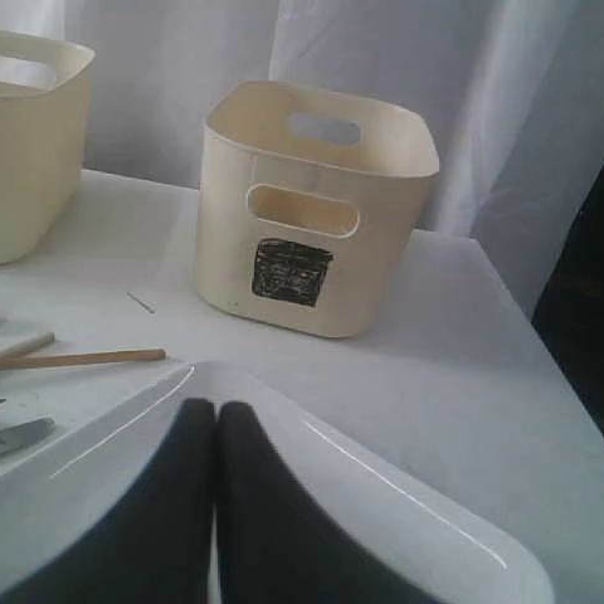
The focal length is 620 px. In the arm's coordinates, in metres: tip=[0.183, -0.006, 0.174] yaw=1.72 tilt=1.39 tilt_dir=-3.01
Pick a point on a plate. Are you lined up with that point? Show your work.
Plate: pixel (369, 505)
Spot straight below the gripper: below the picture
Gap right in the picture: about 0.106 m
Gap up in the picture: about 0.142 m
Picture right, in the arm's axes = (cos(yaw), sin(yaw)) = (cos(1.72), sin(1.72)) = (-0.149, 0.989)
Picture up, in the arm's axes = (-sin(yaw), cos(yaw)) = (-0.989, -0.149)
Move = gap right * picture right + gap up * picture up = 0.106 * (-0.149, 0.989) + 0.142 * (-0.989, -0.149) = (-0.156, 0.084) m
Target = tip + move = (0.183, -0.006) + (-0.156, 0.084) = (0.027, 0.078) m
Distance to move = sqrt((-0.156)^2 + 0.084^2) = 0.177 m
Lined up (within 0.02 m)? 0.177 >= 0.02, so no
